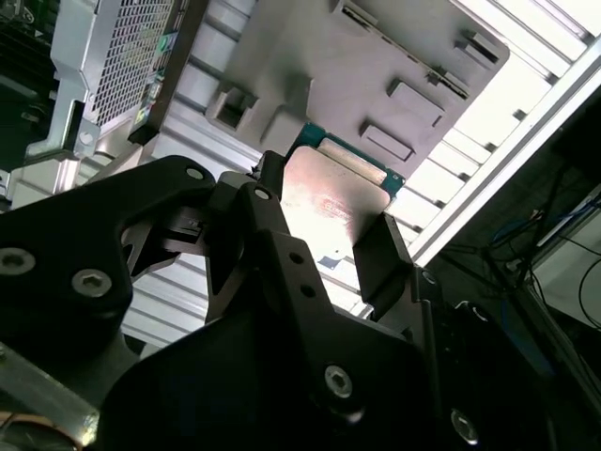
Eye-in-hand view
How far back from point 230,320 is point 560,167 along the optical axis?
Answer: 1171mm
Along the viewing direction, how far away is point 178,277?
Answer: 498mm
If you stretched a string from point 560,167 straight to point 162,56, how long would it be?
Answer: 1365mm
